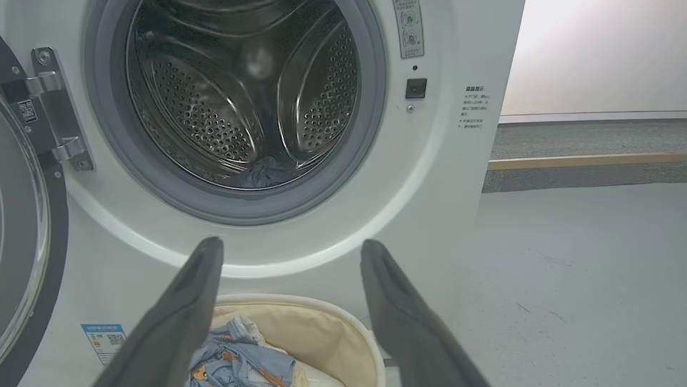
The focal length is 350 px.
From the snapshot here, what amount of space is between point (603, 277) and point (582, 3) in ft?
3.218

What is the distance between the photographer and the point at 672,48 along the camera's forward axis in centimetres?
141.1

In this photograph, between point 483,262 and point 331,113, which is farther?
point 483,262

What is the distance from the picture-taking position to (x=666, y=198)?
121.3cm

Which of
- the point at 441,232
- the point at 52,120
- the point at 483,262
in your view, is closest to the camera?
the point at 52,120

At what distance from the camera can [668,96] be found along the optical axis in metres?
1.502

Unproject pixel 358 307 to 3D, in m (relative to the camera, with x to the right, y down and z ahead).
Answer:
(0.020, 0.171, 0.521)

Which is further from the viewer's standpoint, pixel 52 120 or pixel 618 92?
pixel 618 92

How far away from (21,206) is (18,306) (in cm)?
8.2

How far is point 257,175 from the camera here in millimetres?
455

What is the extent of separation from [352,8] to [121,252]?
1.342 feet

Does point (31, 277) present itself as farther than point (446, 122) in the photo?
No

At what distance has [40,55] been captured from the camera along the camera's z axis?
1.055 feet

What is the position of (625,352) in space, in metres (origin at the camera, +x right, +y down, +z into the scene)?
(0.512, 0.290, 0.667)

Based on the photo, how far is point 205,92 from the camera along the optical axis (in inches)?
16.66

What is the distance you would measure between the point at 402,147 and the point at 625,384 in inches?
22.60

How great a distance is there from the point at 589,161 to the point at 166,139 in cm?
130.3

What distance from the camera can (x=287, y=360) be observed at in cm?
45.3

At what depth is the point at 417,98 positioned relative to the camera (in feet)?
1.352

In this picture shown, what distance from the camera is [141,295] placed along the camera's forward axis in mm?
468

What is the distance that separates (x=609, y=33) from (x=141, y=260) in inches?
65.68

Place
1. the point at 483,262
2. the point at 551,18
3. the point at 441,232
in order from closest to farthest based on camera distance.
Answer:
1. the point at 441,232
2. the point at 483,262
3. the point at 551,18

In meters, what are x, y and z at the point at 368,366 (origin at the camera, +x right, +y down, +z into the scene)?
(0.029, 0.203, 0.407)
